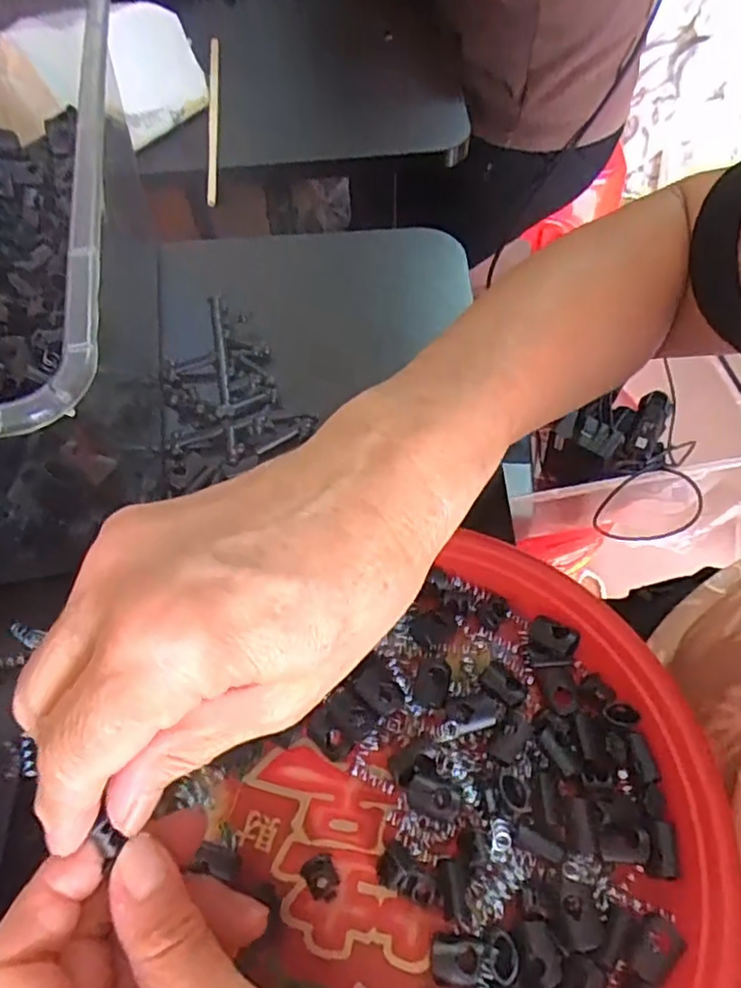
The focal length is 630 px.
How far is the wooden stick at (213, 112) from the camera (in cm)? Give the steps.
Opposite edges: (215, 38), (211, 207)
Real size ≈ 13.5 cm
Size in the image = √((215 − 211)² + (207 − 38)²) = 169 px
Distance = focal length × real size / size in the image = 630 × 13.5 / 169 = 50.3 cm
